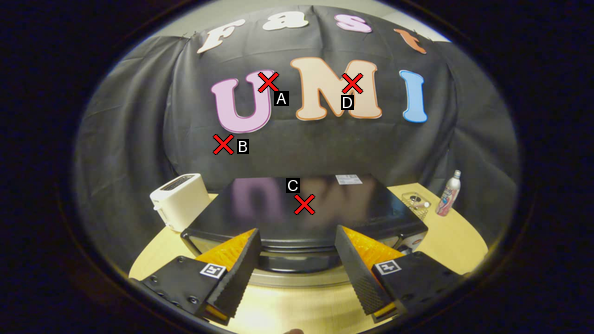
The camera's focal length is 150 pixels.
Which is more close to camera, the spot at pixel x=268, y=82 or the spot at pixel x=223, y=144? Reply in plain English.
Looks like the spot at pixel x=268, y=82.
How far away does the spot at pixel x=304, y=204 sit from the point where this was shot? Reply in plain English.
The spot at pixel x=304, y=204 sits about 8.5 in away.
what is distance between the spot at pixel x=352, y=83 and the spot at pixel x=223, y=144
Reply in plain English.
roughly 23.5 in
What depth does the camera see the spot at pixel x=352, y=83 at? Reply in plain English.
17.9 in, roughly.
